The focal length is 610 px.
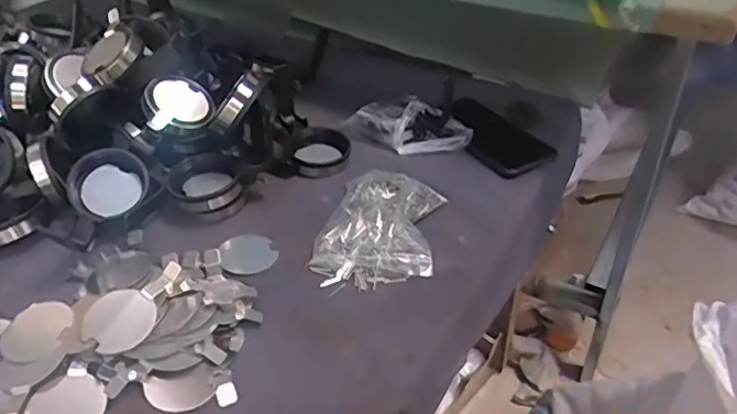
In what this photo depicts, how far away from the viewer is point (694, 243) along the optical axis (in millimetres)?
1325

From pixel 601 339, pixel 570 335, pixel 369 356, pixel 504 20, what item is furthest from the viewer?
pixel 570 335

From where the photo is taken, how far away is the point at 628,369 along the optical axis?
3.431ft

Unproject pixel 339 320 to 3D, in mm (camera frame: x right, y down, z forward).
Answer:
(-24, 95, 507)

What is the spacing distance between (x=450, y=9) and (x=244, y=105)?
255mm

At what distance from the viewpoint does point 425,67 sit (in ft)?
2.865

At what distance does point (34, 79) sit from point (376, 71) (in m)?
0.461

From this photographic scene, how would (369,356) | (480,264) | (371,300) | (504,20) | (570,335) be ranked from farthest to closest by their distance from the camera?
(570,335) > (504,20) > (480,264) > (371,300) > (369,356)

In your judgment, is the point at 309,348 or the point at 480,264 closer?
the point at 309,348

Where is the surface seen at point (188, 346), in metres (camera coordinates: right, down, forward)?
(-0.137, 0.106, 0.463)

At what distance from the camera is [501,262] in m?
0.634

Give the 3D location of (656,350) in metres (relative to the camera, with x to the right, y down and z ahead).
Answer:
(0.518, 0.258, 1.098)

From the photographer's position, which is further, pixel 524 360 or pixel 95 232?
pixel 524 360

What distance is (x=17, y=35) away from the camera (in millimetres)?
771

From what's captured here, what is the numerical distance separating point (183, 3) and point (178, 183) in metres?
0.536

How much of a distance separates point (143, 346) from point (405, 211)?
10.07 inches

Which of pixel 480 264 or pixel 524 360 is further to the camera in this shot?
pixel 524 360

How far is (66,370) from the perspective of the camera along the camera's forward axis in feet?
1.484

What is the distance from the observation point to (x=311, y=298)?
1.713 feet

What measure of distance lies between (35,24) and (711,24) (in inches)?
29.50

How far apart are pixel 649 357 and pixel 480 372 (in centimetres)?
34.4

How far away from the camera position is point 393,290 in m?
0.527

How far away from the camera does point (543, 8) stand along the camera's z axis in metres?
0.590
